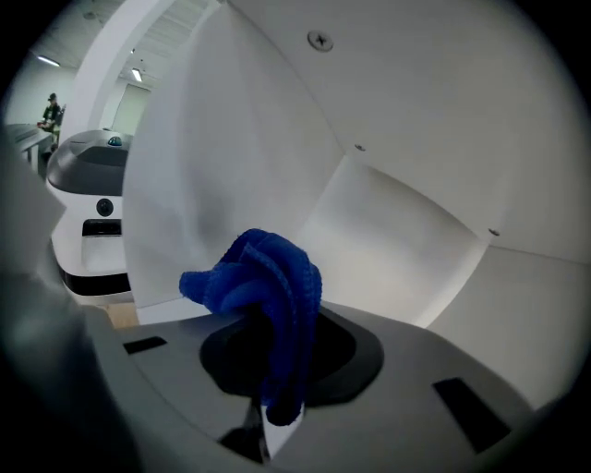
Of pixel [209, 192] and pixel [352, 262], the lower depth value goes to pixel [209, 192].
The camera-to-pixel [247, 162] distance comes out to 98 mm.
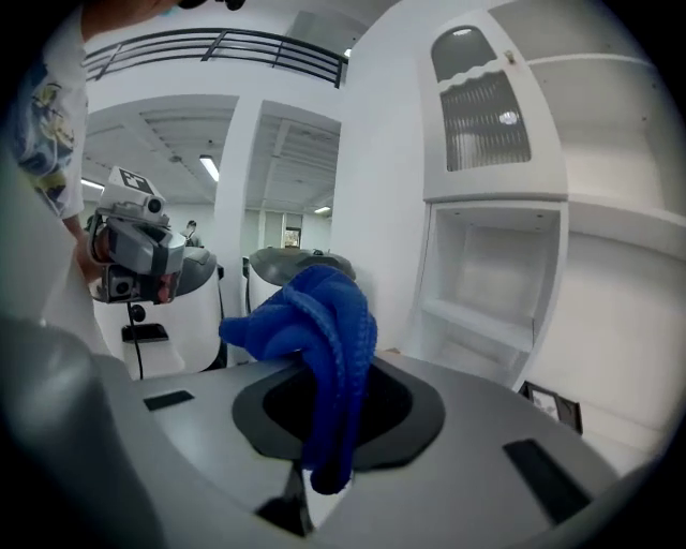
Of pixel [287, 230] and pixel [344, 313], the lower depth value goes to pixel [344, 313].
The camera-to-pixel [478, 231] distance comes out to 424 mm.
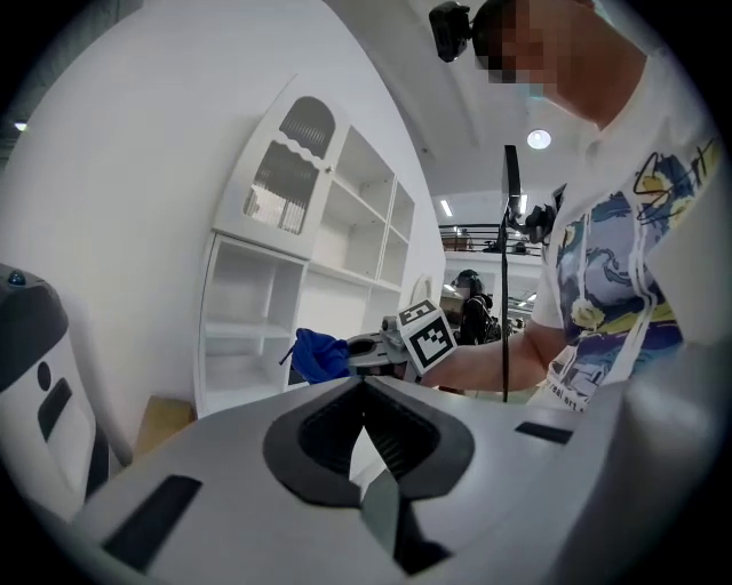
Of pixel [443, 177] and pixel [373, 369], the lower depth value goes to pixel [373, 369].
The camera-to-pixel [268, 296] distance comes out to 672 mm.
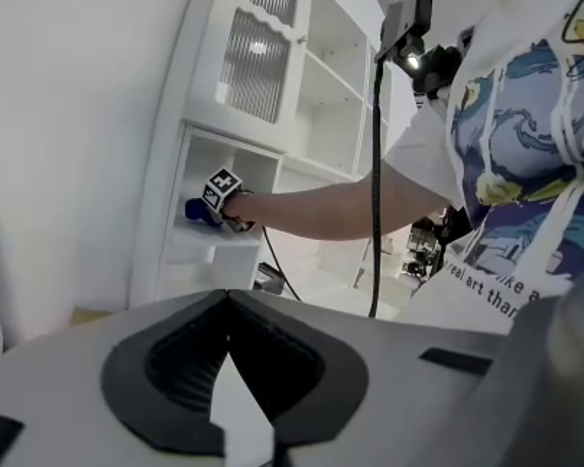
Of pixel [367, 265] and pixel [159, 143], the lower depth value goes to pixel [159, 143].
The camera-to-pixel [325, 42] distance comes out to 766 mm.
